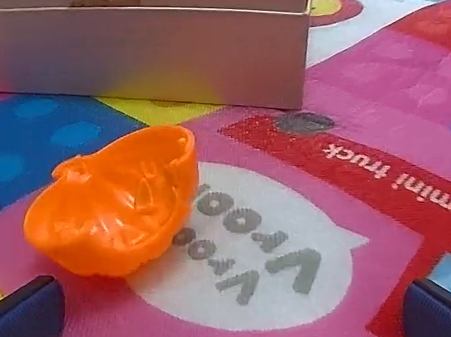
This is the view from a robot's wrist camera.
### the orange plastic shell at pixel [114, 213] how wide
0.053m

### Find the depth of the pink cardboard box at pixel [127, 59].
0.243m

